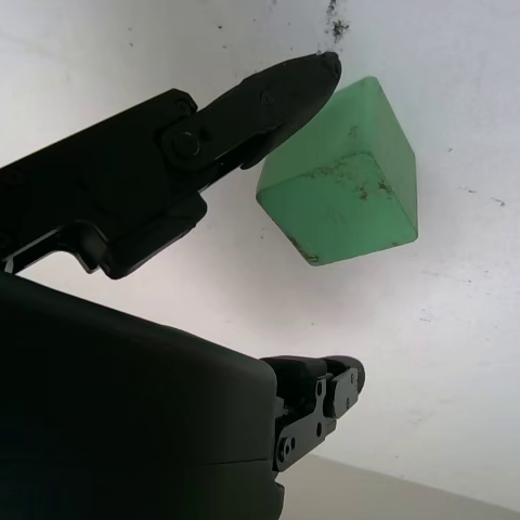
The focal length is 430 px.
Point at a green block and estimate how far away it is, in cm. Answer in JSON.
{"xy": [337, 186], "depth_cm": 14.8}
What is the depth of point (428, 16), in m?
0.143
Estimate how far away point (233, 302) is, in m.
0.328
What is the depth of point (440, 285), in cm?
25.1
